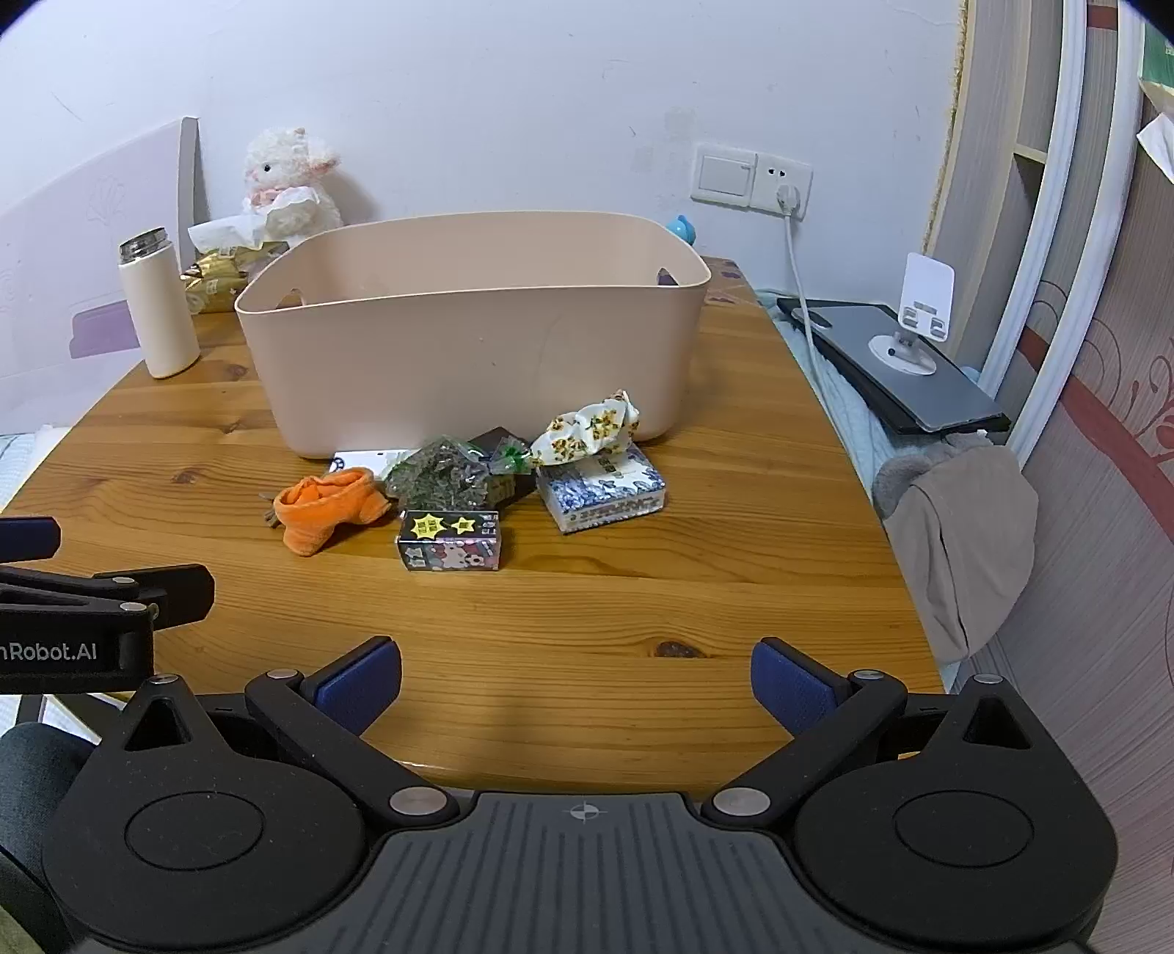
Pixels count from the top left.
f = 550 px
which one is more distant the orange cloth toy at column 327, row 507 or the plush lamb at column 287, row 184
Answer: The plush lamb
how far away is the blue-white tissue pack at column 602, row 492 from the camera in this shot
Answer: 29.9 centimeters
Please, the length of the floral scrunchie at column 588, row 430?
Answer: 6.3 centimeters
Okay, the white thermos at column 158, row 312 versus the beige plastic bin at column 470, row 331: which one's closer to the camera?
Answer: The beige plastic bin
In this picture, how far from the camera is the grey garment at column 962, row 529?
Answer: 46.7 centimeters
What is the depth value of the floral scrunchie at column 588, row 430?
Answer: 28.6 centimeters
